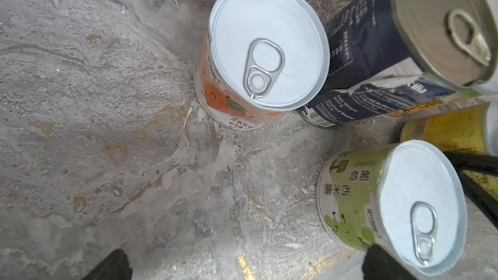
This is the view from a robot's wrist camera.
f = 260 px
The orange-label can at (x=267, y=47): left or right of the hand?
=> right
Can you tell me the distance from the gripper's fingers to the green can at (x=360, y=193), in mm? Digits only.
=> 96
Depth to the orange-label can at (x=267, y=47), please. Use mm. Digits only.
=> 145
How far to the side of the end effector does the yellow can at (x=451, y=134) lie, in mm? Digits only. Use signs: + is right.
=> +163
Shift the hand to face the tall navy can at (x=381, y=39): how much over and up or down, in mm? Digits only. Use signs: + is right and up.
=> [+69, +63]
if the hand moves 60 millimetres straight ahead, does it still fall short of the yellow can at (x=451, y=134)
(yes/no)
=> Yes.
